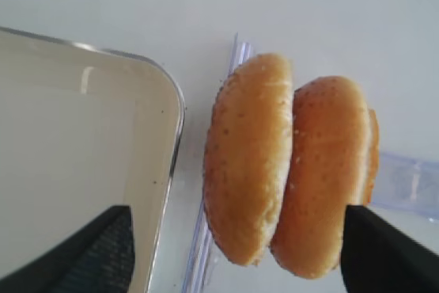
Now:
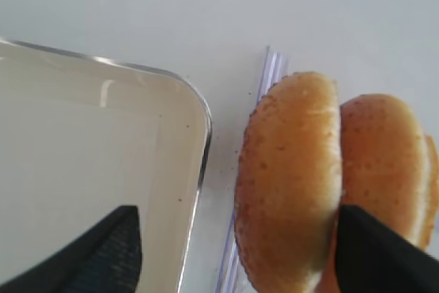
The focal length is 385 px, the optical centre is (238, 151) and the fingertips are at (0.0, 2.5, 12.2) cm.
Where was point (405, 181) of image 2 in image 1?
[349, 146]
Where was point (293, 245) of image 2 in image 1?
[250, 199]
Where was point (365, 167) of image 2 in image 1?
[316, 136]
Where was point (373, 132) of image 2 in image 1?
[324, 106]
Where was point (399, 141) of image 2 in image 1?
[345, 112]
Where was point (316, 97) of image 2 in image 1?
[273, 72]
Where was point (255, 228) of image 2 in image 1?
[218, 188]
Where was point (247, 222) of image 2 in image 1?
[212, 185]
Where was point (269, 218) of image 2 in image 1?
[230, 178]
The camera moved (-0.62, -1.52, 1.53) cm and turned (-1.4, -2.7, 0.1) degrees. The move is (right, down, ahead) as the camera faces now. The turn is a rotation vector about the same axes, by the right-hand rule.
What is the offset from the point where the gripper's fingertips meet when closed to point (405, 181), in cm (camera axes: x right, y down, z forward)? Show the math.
In image 1: (349, 146)
Lens distortion: small
Without the rotation = (349, 146) rotated by (1.4, 2.7, -0.1) degrees = (369, 136)
Parallax in y = 136 - 181 = -45 px
Pixels from centre = 136 - 151 = -15 px
Depth = (focal length * move down - pixels from centre * move ahead) / parallax = (385 * (-1.52) - (-15) * 1.53) / (-45) = (-585.2 - (-22.95)) / (-45) = -562.25 / (-45) = 12.5 cm
Right of the camera = (x - centre x) * depth / focal length = (405 - 238) * 12.5 / 385 = 5.4 cm
Down from the camera = (y - centre y) * depth / focal length = (181 - 151) * 12.5 / 385 = 1.0 cm
Offset = (right, down, depth) - fingertips = (5.4, 1.0, 12.5) - (0.0, 2.5, 12.2) = (5.4, -1.5, 0.3) cm
Would the fingertips close on that exact spot? no
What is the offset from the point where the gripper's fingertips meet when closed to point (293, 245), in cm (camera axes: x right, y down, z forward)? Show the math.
In image 1: (250, 199)
Lens distortion: small
Without the rotation = (250, 199) rotated by (1.4, 2.7, -0.1) degrees = (268, 190)
Parallax in y = 190 - 245 = -55 px
Pixels from centre = 190 - 151 = 39 px
Depth = (focal length * move down - pixels from centre * move ahead) / parallax = (385 * (-1.52) - 39 * 1.53) / (-55) = (-585.2 - 59.67) / (-55) = -644.87 / (-55) = 11.7 cm
Right of the camera = (x - centre x) * depth / focal length = (293 - 238) * 11.7 / 385 = 1.7 cm
Down from the camera = (y - centre y) * depth / focal length = (245 - 151) * 11.7 / 385 = 2.9 cm
Offset = (right, down, depth) - fingertips = (1.7, 2.9, 11.7) - (0.0, 2.5, 12.2) = (1.7, 0.4, -0.5) cm
Would the fingertips close on that exact spot? yes
